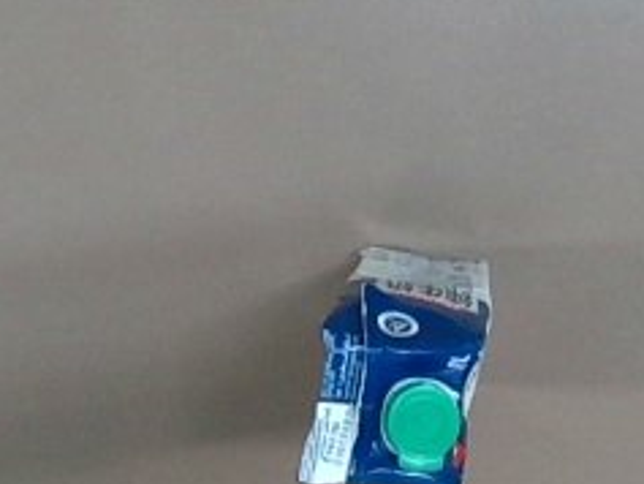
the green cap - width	32 millimetres
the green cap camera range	428 millimetres
